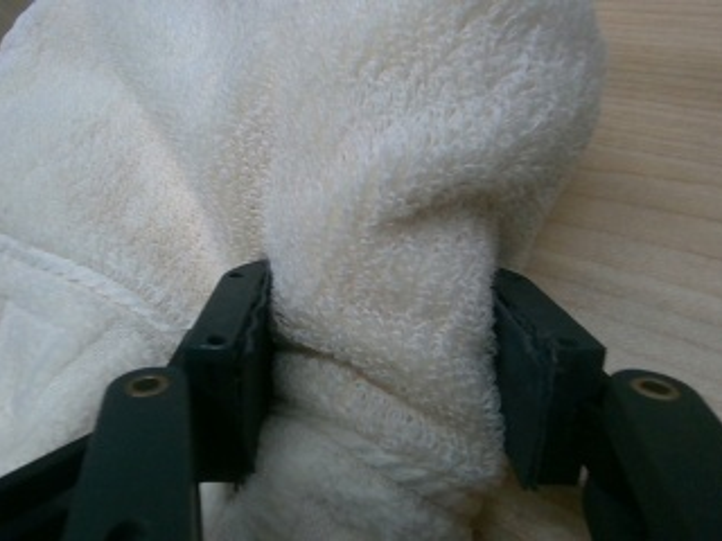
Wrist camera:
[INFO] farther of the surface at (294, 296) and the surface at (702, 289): surface at (702, 289)
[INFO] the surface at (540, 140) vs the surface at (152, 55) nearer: surface at (540, 140)
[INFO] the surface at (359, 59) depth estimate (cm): 8.3
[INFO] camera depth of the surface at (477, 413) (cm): 8.2
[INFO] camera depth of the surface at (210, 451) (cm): 7.3
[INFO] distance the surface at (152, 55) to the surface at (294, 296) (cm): 7.7
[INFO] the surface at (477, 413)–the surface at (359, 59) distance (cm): 6.2
